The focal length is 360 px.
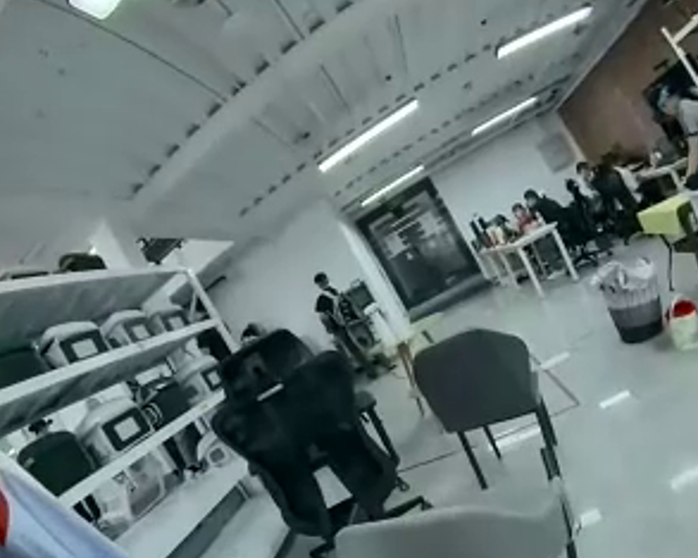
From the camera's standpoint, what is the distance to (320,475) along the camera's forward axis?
117.2cm

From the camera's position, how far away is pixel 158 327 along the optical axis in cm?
192.8

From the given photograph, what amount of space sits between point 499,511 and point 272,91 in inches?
120.56

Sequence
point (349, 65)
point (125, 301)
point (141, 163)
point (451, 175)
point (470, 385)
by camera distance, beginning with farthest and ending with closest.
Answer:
1. point (451, 175)
2. point (349, 65)
3. point (141, 163)
4. point (125, 301)
5. point (470, 385)

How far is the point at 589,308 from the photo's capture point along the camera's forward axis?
134.40 inches

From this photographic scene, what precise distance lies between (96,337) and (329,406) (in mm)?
1213

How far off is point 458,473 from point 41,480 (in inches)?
82.19

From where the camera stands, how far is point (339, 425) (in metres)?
1.224

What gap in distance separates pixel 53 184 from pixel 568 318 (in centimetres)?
458.6

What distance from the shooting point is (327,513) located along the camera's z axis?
44.78 inches

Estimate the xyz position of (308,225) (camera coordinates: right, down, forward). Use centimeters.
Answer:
(-53.8, -74.0, 504.5)

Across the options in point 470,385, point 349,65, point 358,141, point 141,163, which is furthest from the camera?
point 358,141

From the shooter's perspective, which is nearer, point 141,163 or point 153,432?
point 153,432

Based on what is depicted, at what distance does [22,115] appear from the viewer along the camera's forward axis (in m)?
1.572

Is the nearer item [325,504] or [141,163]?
[325,504]

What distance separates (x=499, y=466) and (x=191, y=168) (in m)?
3.195

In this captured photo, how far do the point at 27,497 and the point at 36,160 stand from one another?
2.649m

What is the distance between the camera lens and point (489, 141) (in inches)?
210.25

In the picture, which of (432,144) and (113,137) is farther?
(432,144)

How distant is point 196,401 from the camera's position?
192.2 centimetres

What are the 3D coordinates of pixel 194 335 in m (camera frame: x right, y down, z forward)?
(-0.937, 0.309, 2.039)

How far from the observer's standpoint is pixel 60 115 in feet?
5.908

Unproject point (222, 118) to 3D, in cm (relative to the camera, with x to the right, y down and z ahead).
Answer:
(-96.1, -135.4, 286.0)
